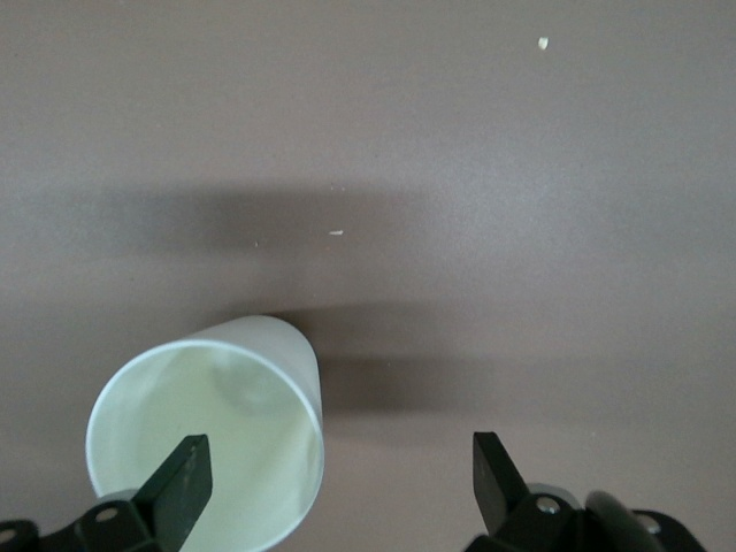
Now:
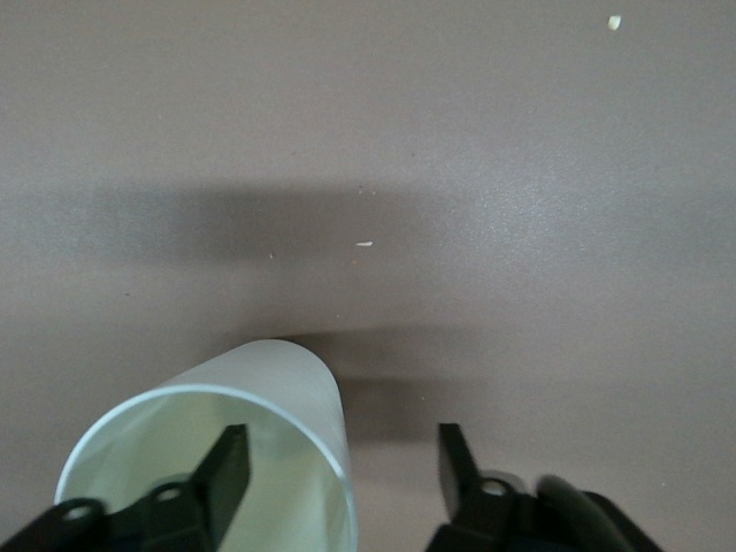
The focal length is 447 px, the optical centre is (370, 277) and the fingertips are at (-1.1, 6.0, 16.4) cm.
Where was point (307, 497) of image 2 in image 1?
[292, 446]
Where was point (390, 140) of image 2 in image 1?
[356, 144]
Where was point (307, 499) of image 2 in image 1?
[292, 448]
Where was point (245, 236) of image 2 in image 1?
[233, 227]
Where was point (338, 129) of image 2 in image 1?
[312, 134]
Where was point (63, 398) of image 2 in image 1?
[78, 370]
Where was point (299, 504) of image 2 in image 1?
[287, 448]
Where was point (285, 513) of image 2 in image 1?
[273, 458]
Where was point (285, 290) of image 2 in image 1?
[269, 273]
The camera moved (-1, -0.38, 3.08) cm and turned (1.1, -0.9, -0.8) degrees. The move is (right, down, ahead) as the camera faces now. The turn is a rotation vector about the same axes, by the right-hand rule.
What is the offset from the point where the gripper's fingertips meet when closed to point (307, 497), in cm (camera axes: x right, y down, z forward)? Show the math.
In image 1: (292, 446)
Lens distortion: small
With the camera's turn undone = (292, 446) rotated by (-1.1, 0.9, 0.8) degrees = (296, 454)
Disparity in y = 454 - 497 = -43 px
Pixels from centre = 454 - 277 = 177 px
Depth = (focal length * move down - pixels from centre * move ahead) / disparity = (447 * (-0.38) - 177 * 3.08) / (-43) = (-169.86 - 545.16) / (-43) = -715.02 / (-43) = 16.6 cm
Right of the camera = (x - centre x) * depth / focal length = (307 - 370) * 16.6 / 447 = -2.3 cm
Down from the camera = (y - centre y) * depth / focal length = (497 - 277) * 16.6 / 447 = 8.2 cm
From the fingertips = (right, down, depth) - fingertips = (-2.3, 8.2, 16.6) - (-1.1, 6.0, 16.4) = (-1.2, 2.2, 0.2) cm
Between the fingers? no
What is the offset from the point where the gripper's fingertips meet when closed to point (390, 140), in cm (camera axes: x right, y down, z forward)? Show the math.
In image 1: (356, 144)
Lens distortion: small
With the camera's turn undone = (356, 144) rotated by (-1.1, 0.9, 0.8) degrees = (365, 153)
Disparity in x = 365 - 390 = -25 px
Pixels from centre = 365 - 370 = -5 px
Depth = (focal length * move right - pixels from centre * move ahead) / disparity = (447 * (-1) - (-5) * 3.08) / (-25) = (-447 - (-15.4)) / (-25) = -431.6 / (-25) = 17.3 cm
Right of the camera = (x - centre x) * depth / focal length = (390 - 370) * 17.3 / 447 = 0.8 cm
Down from the camera = (y - centre y) * depth / focal length = (140 - 277) * 17.3 / 447 = -5.3 cm
From the fingertips = (right, down, depth) - fingertips = (0.8, -5.3, 17.3) - (-1.1, 6.0, 16.4) = (1.9, -11.3, 0.9) cm
Between the fingers? no
